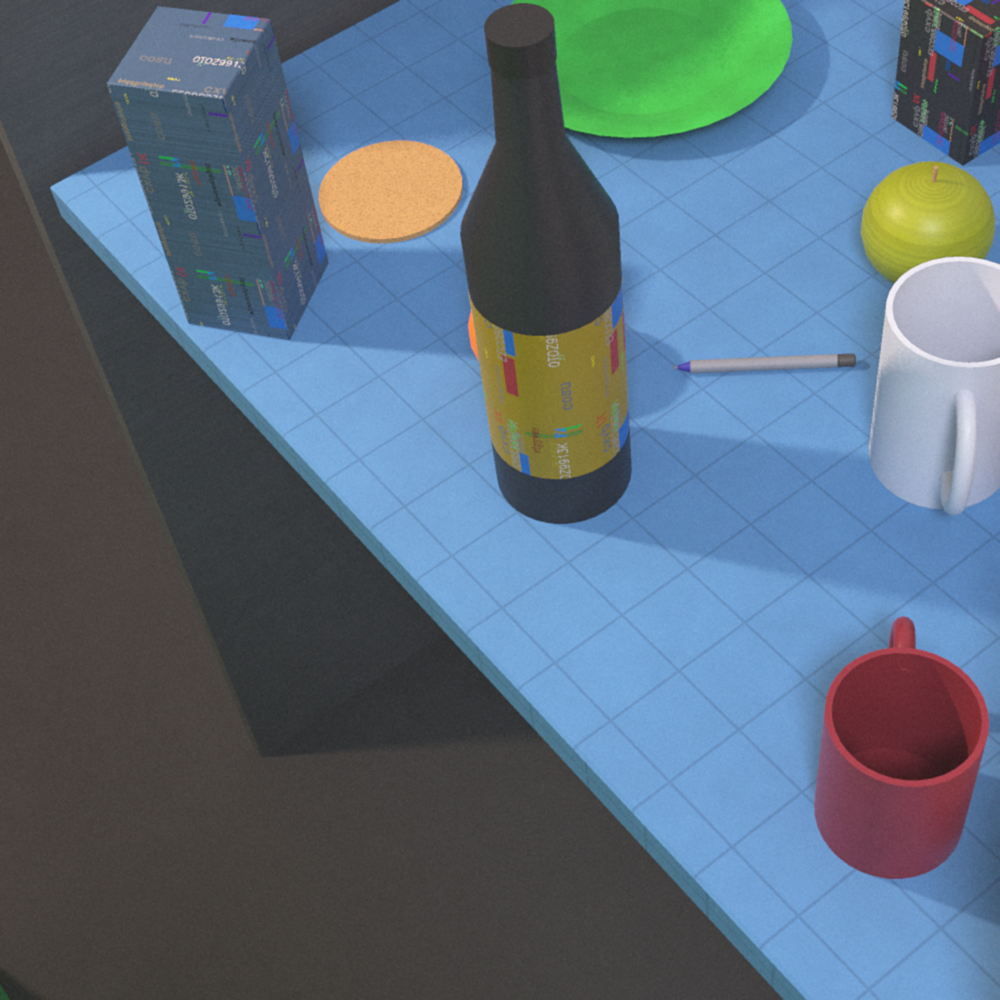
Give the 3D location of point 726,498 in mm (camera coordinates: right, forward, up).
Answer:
(124, 933, 1)

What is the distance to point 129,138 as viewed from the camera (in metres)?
0.937

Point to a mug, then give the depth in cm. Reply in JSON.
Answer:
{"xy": [939, 390], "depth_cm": 84.4}

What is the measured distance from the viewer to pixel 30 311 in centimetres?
222.1

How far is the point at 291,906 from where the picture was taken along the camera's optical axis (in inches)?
65.82

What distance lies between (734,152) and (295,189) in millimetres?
294

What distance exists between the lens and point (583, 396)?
0.854 meters

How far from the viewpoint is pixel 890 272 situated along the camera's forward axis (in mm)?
988

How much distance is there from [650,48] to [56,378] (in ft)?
3.889

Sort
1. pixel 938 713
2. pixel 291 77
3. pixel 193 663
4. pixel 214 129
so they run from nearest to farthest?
pixel 938 713 < pixel 214 129 < pixel 291 77 < pixel 193 663

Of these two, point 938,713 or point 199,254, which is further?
point 199,254

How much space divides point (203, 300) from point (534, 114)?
0.354 metres

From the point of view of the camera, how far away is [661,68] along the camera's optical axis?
45.54 inches

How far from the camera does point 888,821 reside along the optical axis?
0.746m

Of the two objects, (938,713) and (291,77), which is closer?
(938,713)

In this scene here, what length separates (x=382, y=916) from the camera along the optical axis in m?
1.656

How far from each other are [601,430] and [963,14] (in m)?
0.361

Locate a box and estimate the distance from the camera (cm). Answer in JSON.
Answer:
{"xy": [222, 168], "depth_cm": 93.4}

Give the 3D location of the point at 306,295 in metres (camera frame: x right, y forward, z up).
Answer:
(-0.119, 1.049, 0.126)
